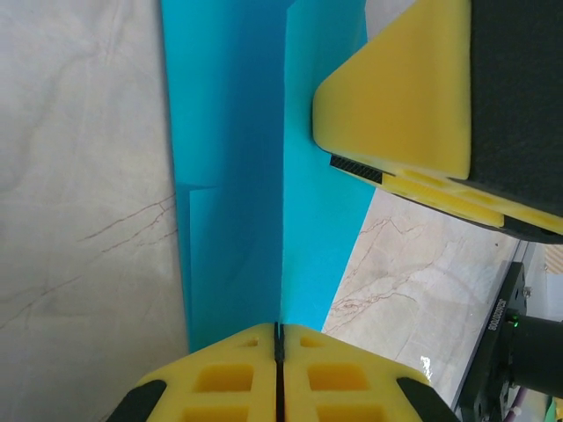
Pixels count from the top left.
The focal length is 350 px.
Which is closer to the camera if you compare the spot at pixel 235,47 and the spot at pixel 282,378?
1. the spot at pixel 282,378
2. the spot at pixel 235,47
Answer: 1
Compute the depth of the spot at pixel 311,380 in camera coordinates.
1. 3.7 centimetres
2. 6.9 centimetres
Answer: 2
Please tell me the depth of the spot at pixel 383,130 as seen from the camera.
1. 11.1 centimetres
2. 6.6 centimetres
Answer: 2
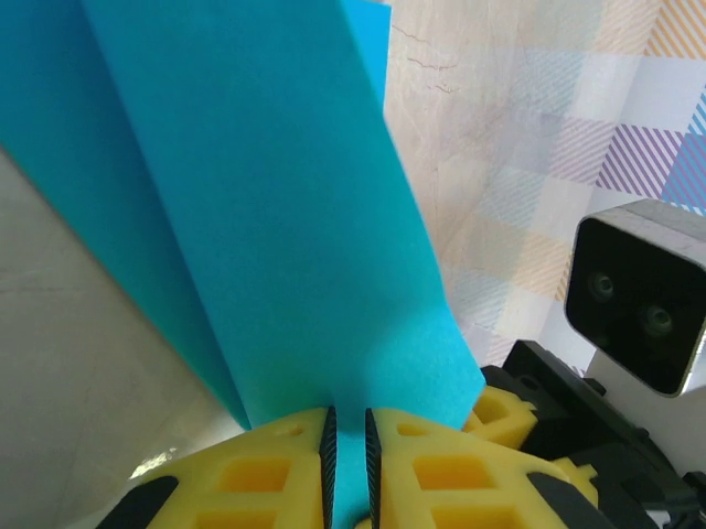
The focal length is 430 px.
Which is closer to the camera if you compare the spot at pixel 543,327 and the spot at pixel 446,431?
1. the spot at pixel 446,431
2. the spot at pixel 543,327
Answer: 1
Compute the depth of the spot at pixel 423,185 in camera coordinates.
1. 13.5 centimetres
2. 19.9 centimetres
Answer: 1
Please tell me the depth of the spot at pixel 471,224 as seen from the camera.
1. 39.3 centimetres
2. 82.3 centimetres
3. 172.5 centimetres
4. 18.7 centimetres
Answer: 4
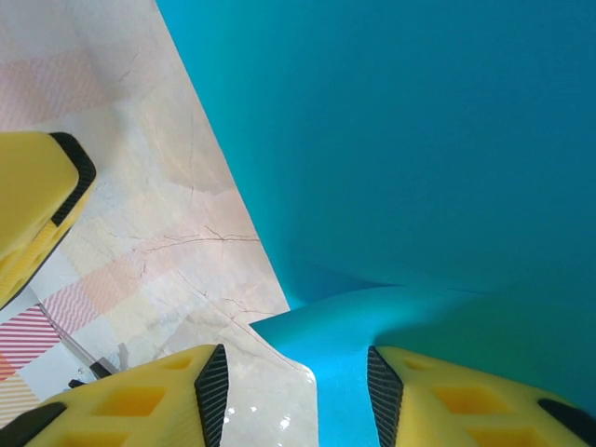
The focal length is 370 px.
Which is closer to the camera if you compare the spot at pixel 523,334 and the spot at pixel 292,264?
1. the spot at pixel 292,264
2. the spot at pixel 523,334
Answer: 2
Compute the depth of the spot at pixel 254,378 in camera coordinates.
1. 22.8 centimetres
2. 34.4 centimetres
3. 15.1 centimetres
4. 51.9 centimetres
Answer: 3
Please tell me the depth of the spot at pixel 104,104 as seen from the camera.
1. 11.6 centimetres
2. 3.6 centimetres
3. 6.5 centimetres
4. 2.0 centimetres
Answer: 1
